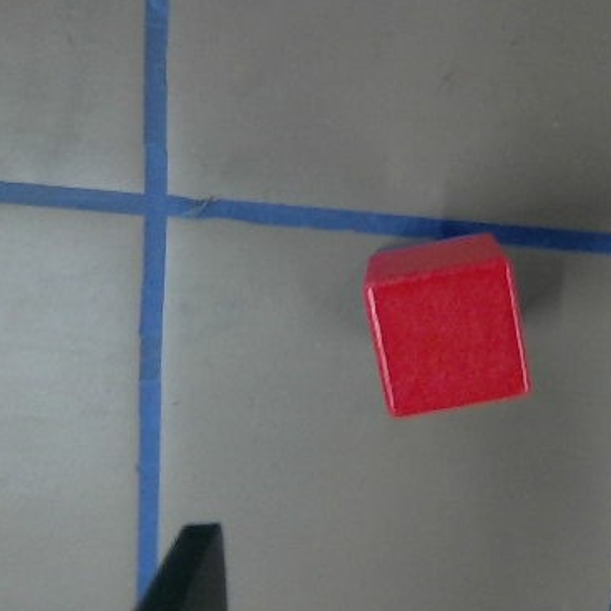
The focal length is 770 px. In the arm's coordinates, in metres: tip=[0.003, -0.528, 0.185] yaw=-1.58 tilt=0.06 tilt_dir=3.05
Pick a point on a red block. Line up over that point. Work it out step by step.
Red block: at (439, 299)
Where the gripper would land: (434, 380)
Offset right in the image ~ 0.002 m
Offset up in the image ~ 0.029 m
Image right, in the arm's axes = (cos(yaw), sin(yaw)) = (cos(-1.58), sin(-1.58)) = (-0.009, -1.000)
Image up, in the arm's axes = (-sin(yaw), cos(yaw)) = (1.000, -0.009)
Move = offset right * image right + offset up * image up = 0.002 * (-0.009, -1.000) + 0.029 * (1.000, -0.009) = (0.029, -0.002) m
Target = tip + move = (0.003, -0.528) + (0.029, -0.002) = (0.032, -0.530) m
Length of the move = sqrt(0.029**2 + (-0.002)**2) = 0.029 m
Lined up to begin with (within 0.02 m)? 0.029 >= 0.02, so no
